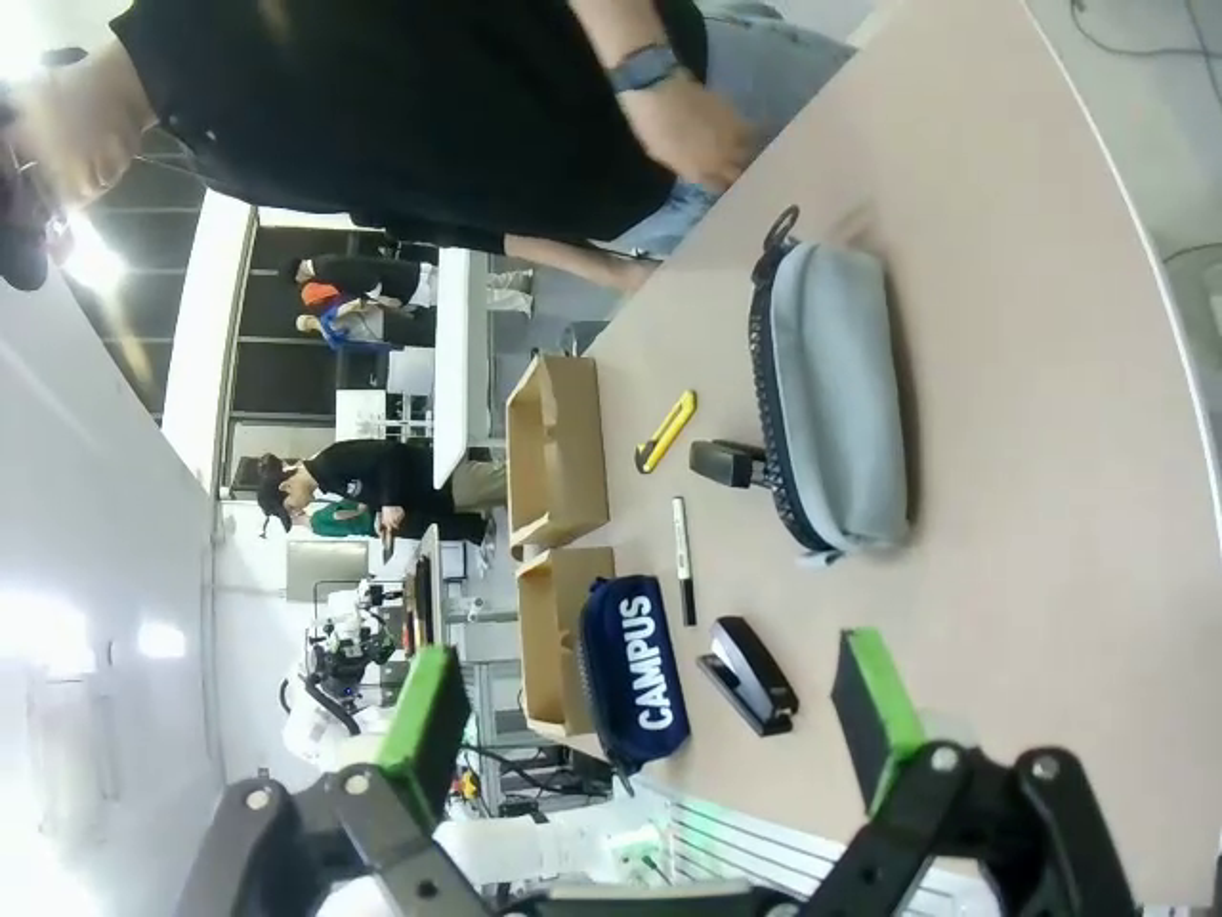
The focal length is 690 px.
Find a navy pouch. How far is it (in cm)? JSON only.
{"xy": [638, 669], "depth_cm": 72.5}
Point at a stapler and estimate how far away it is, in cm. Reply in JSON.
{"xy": [749, 673], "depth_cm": 55.2}
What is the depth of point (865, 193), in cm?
46.6
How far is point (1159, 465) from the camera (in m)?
0.264
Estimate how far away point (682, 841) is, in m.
0.964
